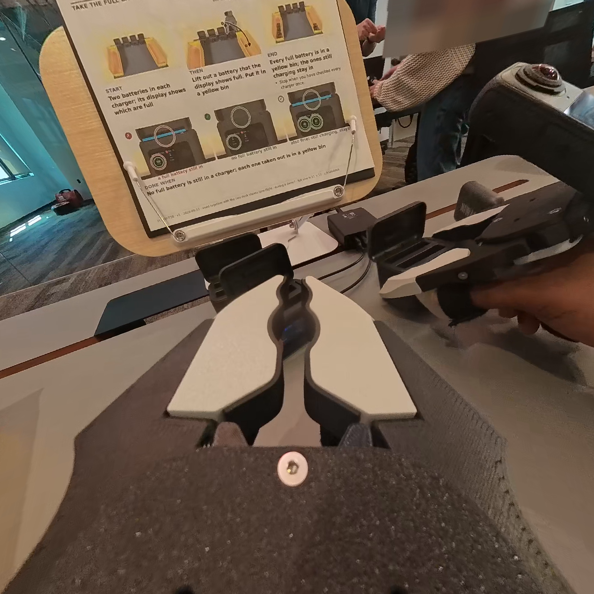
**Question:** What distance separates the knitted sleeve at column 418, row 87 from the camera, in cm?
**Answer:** 122.1 cm.

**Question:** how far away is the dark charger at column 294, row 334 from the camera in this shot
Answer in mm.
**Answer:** 243 mm.

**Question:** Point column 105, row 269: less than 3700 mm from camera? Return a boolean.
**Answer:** True

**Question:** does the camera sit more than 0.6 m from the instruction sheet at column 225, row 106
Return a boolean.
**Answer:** False

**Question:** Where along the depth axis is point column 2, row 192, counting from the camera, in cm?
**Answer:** 470.4 cm.

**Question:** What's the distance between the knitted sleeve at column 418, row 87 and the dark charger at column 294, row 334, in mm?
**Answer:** 1564 mm.

